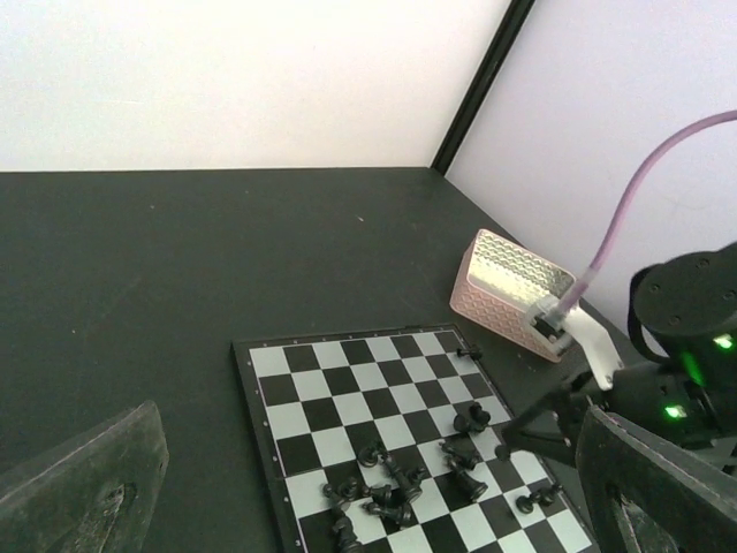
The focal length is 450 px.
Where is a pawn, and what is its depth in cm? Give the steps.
Location: (400, 515)
Opposite edges: (368, 513), (410, 515)
Size in pixels = sqrt((410 - 368)**2 + (515 - 513)**2) = 42 px
Physical size ~ 3.2 cm
Distance from the camera = focal length * physical size / size in pixels = 450 * 3.2 / 42 = 34.3 cm
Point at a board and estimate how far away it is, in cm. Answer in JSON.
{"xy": [326, 396], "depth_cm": 42.0}
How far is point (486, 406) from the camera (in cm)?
48.4
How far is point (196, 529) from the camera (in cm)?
31.7
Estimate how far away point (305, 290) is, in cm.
54.1
